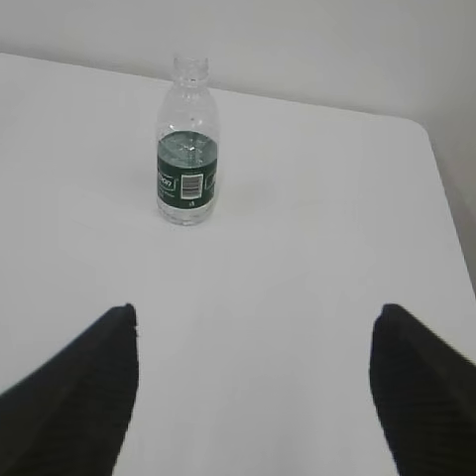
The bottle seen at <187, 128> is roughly 5.7 cm across.
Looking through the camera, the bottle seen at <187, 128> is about 43.6 cm away.
